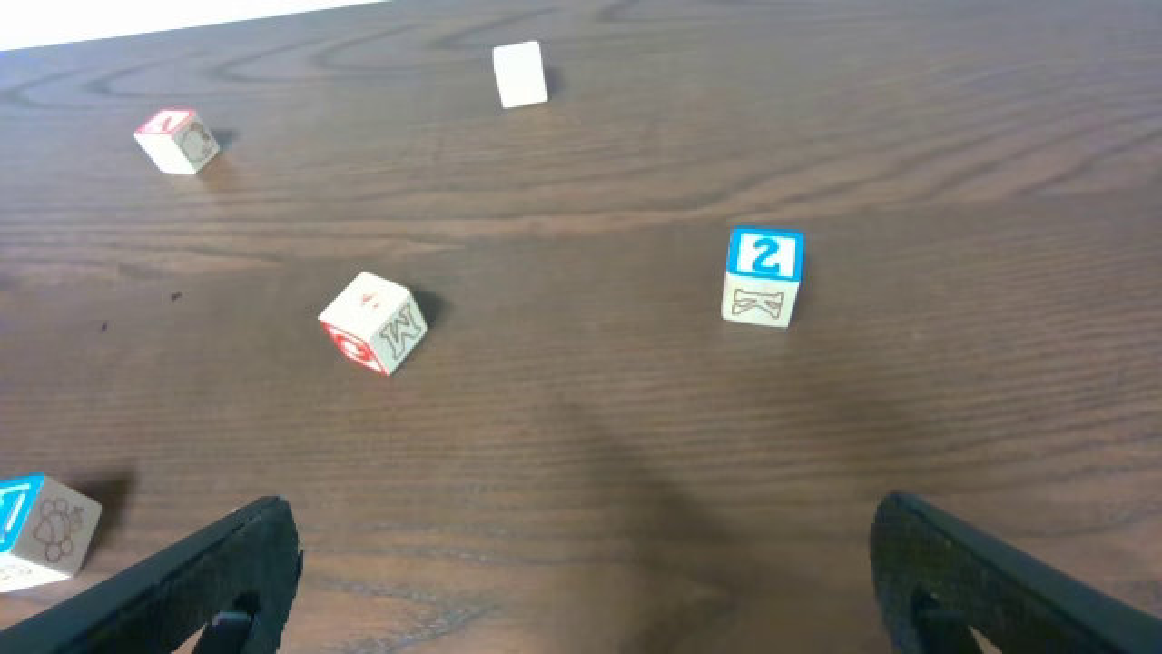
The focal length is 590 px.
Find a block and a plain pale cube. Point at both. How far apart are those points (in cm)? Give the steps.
Block: pixel (49, 516), depth ≈ 21.8 cm
Plain pale cube: pixel (518, 66), depth ≈ 38.6 cm
Gap in the image plane ≈ 28.9 cm
Depth gap = 38.6 - 21.8 = 16.8 cm
Total distance = √(gap in the image plane² + depth gap²) = √(28.9² + 16.8²) = 33.4 cm
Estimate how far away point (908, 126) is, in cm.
33.8
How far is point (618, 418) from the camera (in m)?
0.241
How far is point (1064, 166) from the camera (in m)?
0.302
